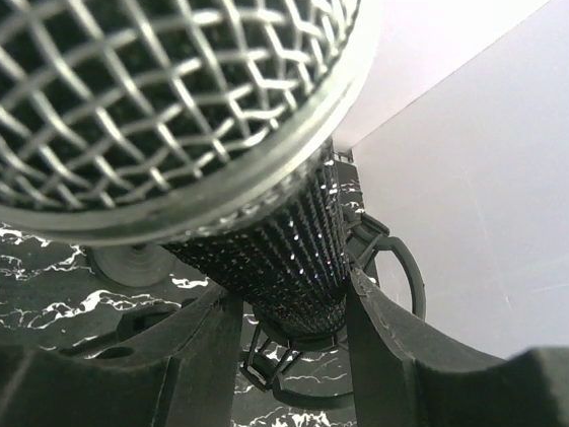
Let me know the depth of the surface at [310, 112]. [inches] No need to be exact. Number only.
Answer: 2
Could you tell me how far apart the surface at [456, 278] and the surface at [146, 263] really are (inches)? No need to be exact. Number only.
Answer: 20
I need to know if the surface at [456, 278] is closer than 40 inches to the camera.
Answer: yes
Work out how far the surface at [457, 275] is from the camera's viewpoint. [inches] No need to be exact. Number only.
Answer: 26
